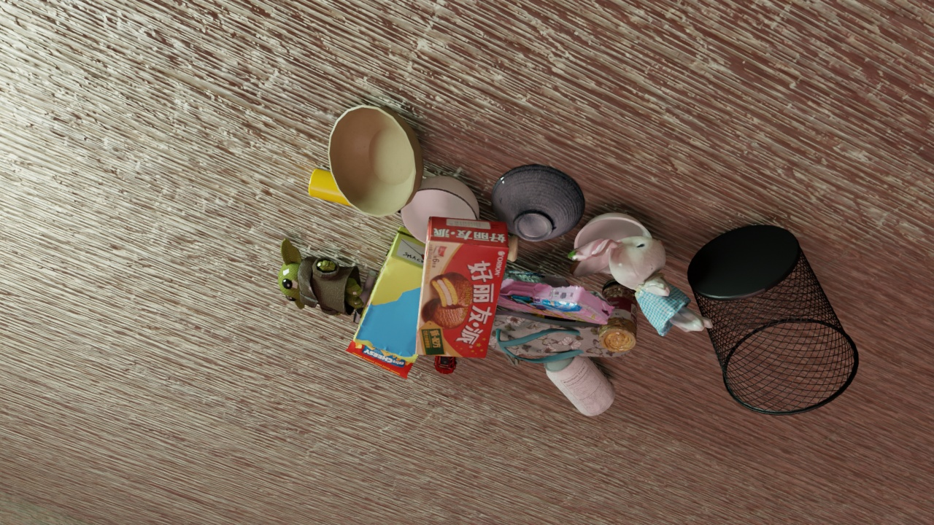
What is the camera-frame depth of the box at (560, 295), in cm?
101.4
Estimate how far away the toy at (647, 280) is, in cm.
90.2
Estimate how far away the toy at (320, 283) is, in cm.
114.6
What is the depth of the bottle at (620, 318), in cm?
103.2
